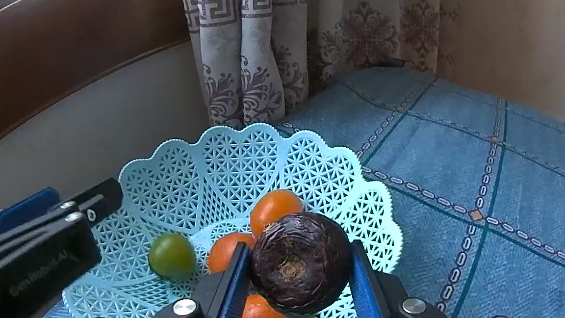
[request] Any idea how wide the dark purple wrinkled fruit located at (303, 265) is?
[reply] 40 mm
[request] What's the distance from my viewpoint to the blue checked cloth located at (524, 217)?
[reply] 217 mm
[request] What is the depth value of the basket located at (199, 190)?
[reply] 251 mm
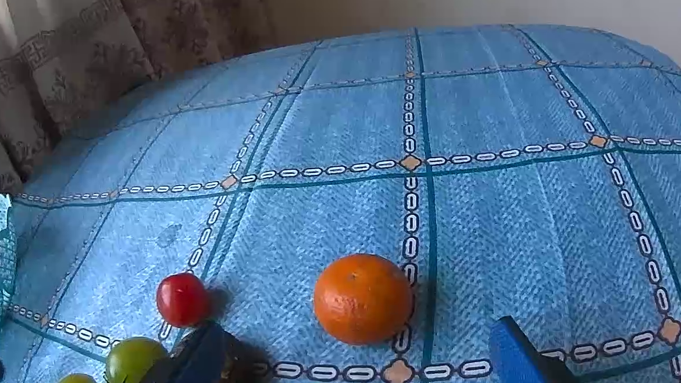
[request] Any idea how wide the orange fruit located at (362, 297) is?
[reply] 40 mm
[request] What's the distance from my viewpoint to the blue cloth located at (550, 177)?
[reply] 187 mm
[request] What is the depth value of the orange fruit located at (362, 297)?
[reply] 134 mm
